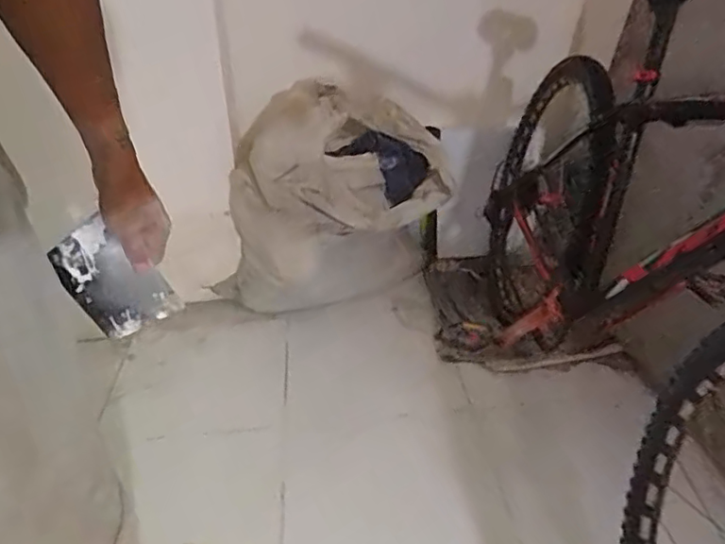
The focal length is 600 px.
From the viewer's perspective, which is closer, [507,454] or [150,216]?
[150,216]

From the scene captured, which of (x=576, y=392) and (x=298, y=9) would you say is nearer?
(x=576, y=392)

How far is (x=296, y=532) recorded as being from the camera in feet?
3.428

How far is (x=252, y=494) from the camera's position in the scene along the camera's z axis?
1100 millimetres

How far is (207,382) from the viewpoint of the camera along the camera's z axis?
1348mm

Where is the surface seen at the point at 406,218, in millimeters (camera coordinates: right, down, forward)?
(107, -130, 1458)

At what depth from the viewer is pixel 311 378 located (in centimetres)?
137.6

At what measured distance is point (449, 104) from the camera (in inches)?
69.83

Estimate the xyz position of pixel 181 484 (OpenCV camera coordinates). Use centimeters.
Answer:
(-33.6, 39.4, 111.1)

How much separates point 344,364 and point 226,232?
52.5 centimetres

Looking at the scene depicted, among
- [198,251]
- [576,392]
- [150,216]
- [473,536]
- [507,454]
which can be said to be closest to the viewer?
[150,216]

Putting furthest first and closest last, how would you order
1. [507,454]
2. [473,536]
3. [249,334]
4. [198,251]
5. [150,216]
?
1. [198,251]
2. [249,334]
3. [507,454]
4. [473,536]
5. [150,216]

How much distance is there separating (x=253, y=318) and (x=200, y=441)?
408mm

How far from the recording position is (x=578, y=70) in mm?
1297

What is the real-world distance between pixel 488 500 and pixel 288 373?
522 millimetres

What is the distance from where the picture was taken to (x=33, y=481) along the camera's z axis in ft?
1.463

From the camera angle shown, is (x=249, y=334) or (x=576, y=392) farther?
(x=249, y=334)

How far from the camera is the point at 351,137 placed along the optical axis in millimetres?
1574

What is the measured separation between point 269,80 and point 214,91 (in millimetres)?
202

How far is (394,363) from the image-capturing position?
1.416 m

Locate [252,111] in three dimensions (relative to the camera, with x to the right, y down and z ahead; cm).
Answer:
(-31.7, -46.2, 172.3)

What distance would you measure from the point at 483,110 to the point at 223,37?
2.429 feet

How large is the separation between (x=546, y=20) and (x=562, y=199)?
0.630 meters
